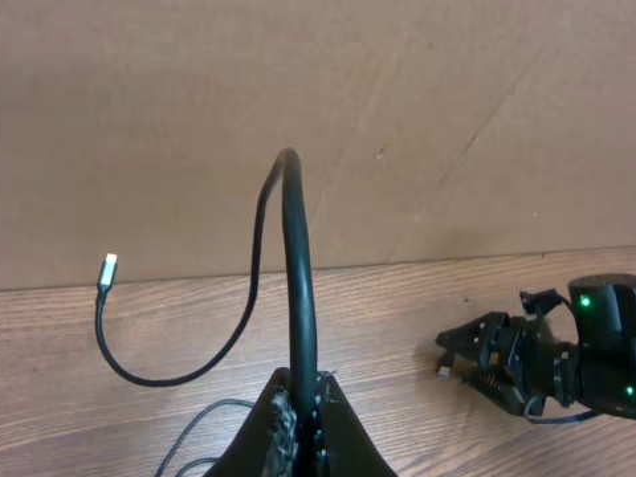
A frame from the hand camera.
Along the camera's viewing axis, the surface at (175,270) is 53.5 centimeters out.
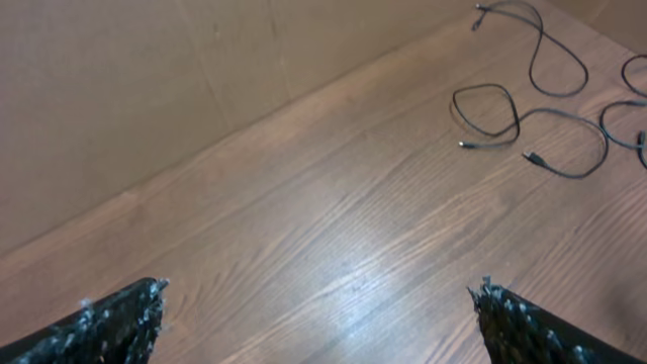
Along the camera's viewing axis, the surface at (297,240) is 58.7 centimeters out.
